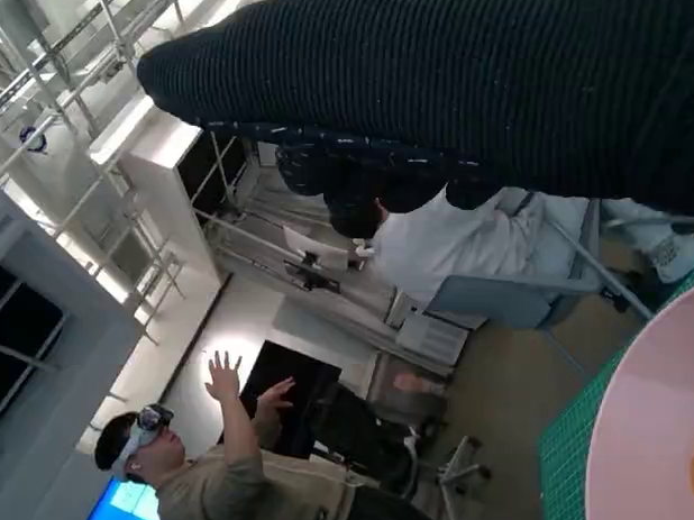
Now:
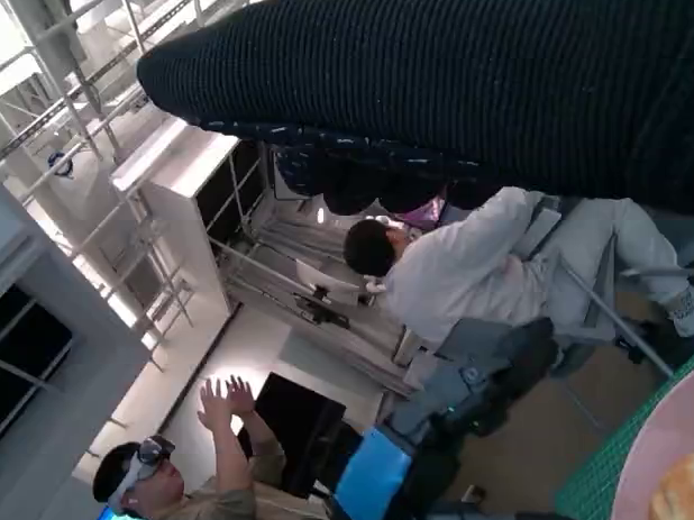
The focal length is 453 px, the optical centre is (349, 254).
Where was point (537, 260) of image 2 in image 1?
[523, 214]
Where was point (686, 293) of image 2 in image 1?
[669, 241]
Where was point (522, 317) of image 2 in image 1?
[509, 271]
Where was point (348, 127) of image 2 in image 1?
on the gripper
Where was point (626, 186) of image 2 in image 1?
on the gripper
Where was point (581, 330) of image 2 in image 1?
[566, 283]
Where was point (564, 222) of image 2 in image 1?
hidden
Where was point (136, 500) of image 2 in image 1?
[139, 465]
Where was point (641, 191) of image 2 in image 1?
on the gripper
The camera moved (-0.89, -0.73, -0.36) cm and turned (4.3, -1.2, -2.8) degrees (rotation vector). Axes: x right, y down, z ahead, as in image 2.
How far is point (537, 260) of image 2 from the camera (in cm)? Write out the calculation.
Match in image 1: (523, 214)
Lens distortion: small
With the camera's turn undone = (523, 214) rotated by (-4.3, 1.2, 2.8) degrees = (534, 257)
Disparity in x = 534 - 537 = -3 px, too small to triangulate
Depth: about 115.4 cm
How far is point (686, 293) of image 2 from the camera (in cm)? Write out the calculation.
Match in image 1: (669, 241)
Lens distortion: small
With the camera's turn undone = (669, 241) rotated by (-4.3, 1.2, 2.8) degrees = (684, 291)
Disparity in x = 684 - 686 = -2 px, too small to triangulate
Depth: about 109.6 cm
